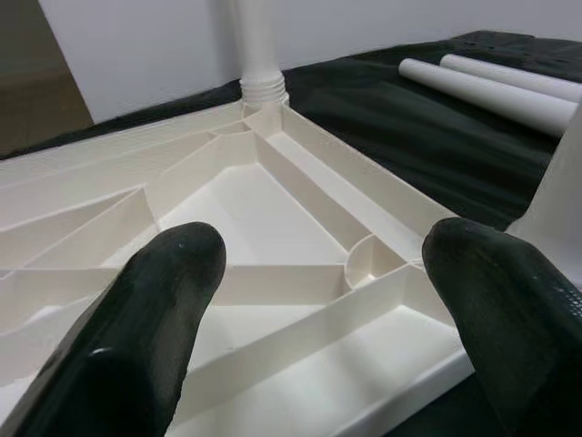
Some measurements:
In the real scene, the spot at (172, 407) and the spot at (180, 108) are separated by 42.9 cm, point to point.
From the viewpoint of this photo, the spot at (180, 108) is 45.0 cm away.
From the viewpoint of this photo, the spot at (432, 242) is 9.7 cm away.
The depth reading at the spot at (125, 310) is 6.0 cm.
